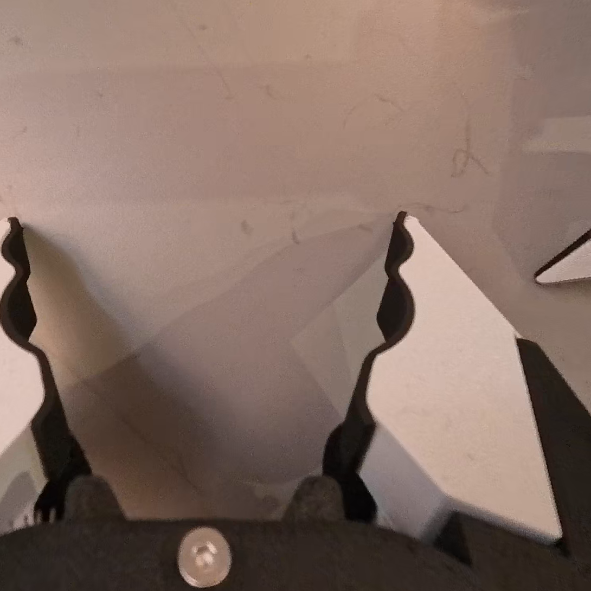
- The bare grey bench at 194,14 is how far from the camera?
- 14.7 cm
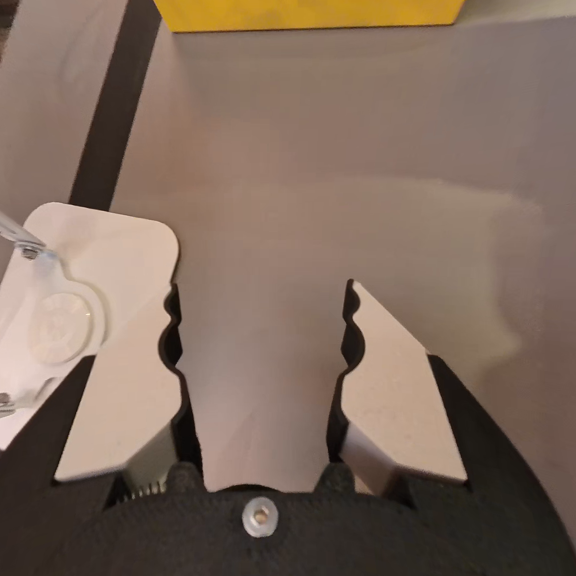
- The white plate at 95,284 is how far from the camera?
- 25.1 cm
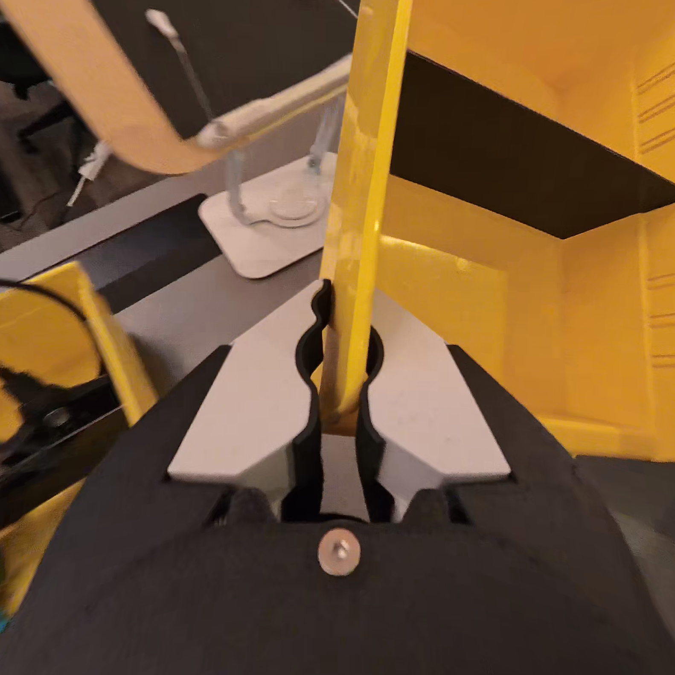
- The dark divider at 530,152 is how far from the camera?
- 17.1 cm
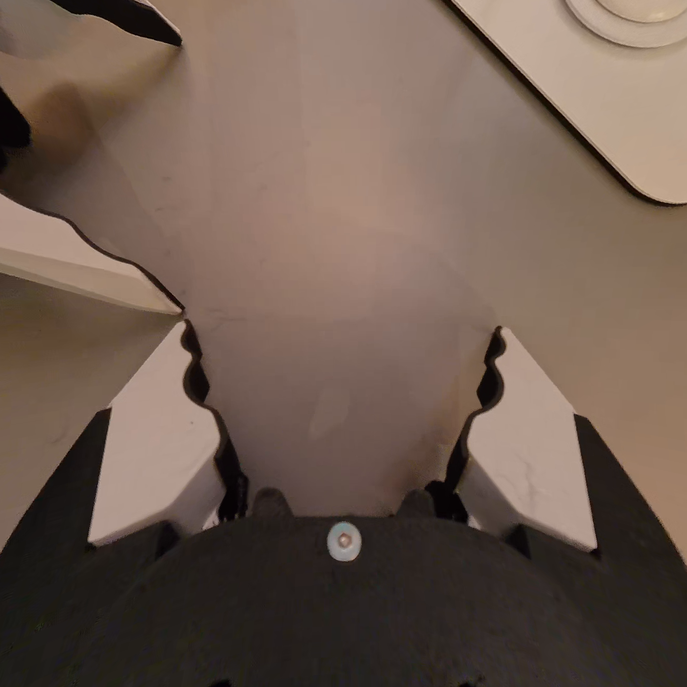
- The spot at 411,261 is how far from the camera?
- 14.7 cm
